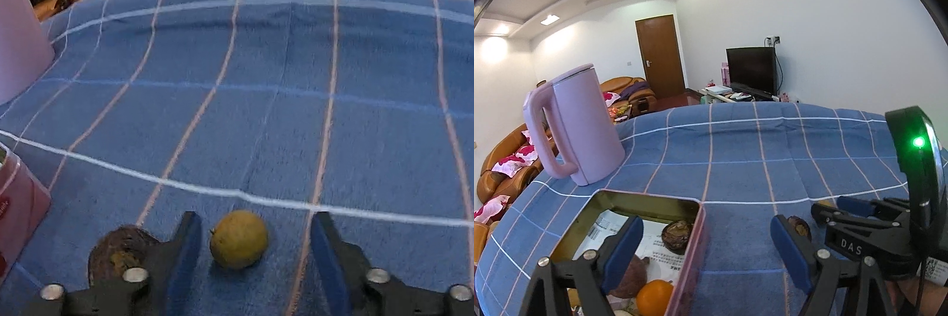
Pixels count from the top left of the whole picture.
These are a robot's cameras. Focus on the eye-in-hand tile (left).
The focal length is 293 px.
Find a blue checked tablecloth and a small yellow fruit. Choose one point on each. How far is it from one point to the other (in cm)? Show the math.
Blue checked tablecloth: at (346, 125), depth ≈ 18.2 cm
Small yellow fruit: at (240, 239), depth ≈ 11.8 cm
Offset in the image plane ≈ 8.3 cm
Depth offset = 18.2 − 11.8 = 6.4 cm
Distance = √(offset in the image plane² + depth offset²) = √(8.3² + 6.4²) = 10.5 cm
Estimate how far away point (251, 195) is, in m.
0.154
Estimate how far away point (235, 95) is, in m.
0.214
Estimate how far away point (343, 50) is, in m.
0.217
